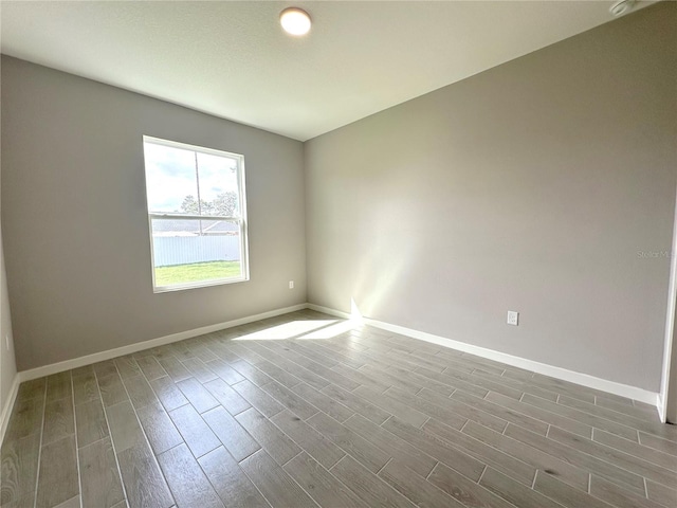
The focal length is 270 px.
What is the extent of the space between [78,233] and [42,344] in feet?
3.28

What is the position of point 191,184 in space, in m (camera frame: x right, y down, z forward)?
(-1.74, -0.82, 3.15)

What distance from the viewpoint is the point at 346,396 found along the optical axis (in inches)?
78.2

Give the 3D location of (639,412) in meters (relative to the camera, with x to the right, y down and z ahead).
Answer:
(2.00, 1.05, 1.76)

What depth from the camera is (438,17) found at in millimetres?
1772

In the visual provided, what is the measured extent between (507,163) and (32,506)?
11.9 ft

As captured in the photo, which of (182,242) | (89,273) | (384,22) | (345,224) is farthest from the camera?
(345,224)

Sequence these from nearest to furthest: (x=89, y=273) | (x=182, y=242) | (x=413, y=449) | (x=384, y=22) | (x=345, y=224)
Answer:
(x=413, y=449) → (x=384, y=22) → (x=89, y=273) → (x=182, y=242) → (x=345, y=224)

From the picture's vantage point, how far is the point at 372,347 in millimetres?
2838

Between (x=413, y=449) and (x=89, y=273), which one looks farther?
(x=89, y=273)

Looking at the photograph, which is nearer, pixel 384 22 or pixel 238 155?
pixel 384 22

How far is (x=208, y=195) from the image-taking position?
10.8ft

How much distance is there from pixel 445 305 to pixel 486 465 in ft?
5.14

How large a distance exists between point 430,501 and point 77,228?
333 centimetres

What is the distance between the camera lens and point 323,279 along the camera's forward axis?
4141 mm

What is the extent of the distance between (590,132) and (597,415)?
1.97m

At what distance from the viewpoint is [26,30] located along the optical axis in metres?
1.82

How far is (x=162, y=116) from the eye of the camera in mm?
2836

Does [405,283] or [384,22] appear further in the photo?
[405,283]

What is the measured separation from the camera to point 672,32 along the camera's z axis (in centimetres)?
167

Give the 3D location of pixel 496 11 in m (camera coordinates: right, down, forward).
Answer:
(1.03, -1.58, 1.73)

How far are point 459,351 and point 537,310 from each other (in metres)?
0.82

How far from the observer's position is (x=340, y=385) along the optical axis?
2.13 meters
